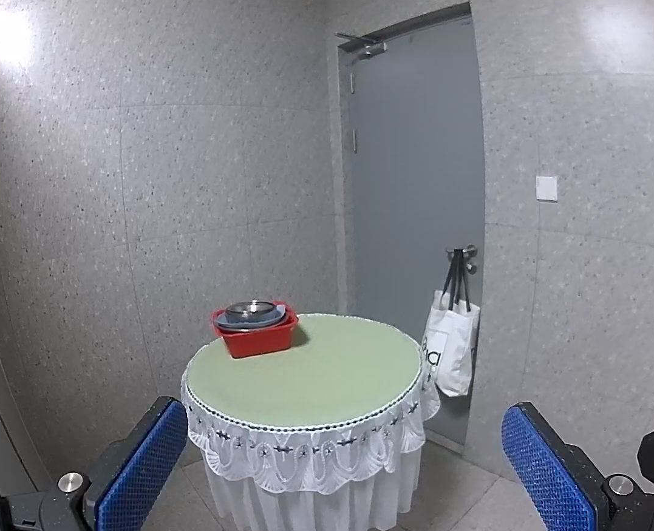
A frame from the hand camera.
Guess how far pixel (x=116, y=134) is from the lens. 1.35 m
Pixel (x=592, y=38) is how far from the camera? 0.91 m
How much extra distance from the camera does pixel (x=91, y=357) have compared with pixel (x=561, y=193)? 0.21 m
Depth reading at pixel (x=475, y=307)? 1.57 m
the depth at pixel (x=332, y=9)? 1.86 m
For this image, determine the depth of pixel (x=241, y=320). 1.02 m
